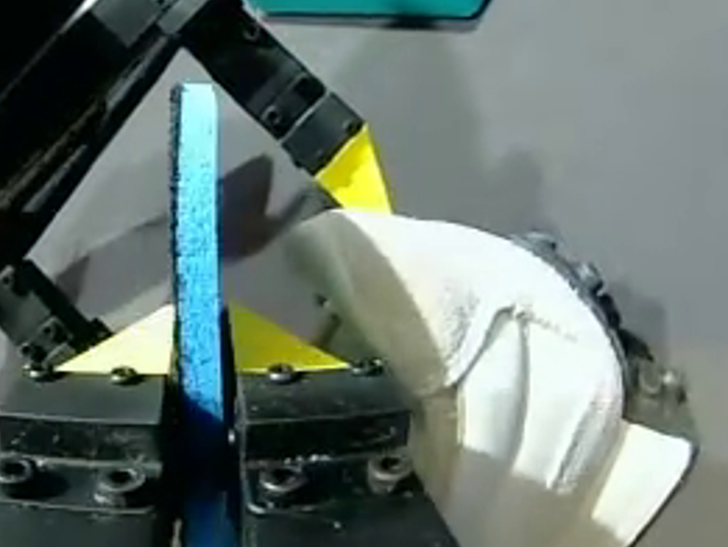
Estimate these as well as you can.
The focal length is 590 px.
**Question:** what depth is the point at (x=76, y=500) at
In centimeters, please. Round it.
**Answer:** 7 centimeters

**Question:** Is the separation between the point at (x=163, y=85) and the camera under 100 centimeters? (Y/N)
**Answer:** Y

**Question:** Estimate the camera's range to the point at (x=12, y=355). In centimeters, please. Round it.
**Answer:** 63 centimeters

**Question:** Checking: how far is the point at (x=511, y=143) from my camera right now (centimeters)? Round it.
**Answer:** 27 centimeters

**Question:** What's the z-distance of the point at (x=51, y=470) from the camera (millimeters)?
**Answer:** 72 millimeters

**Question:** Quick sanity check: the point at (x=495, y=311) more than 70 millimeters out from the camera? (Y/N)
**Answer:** Y

